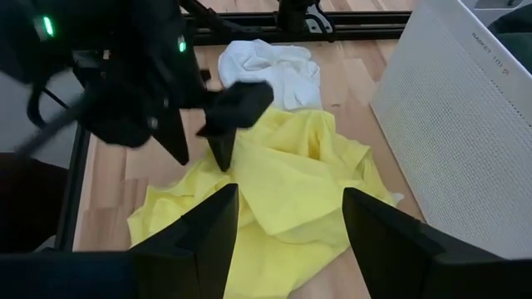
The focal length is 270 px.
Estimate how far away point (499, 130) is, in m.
0.256
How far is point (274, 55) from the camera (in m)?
0.480
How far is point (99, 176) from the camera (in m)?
0.364
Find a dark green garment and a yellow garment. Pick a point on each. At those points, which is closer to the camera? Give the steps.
Dark green garment: at (510, 28), depth ≈ 36.7 cm
Yellow garment: at (296, 165), depth ≈ 31.2 cm
Compare the depths: 31.2 < 36.7
Answer: yellow garment
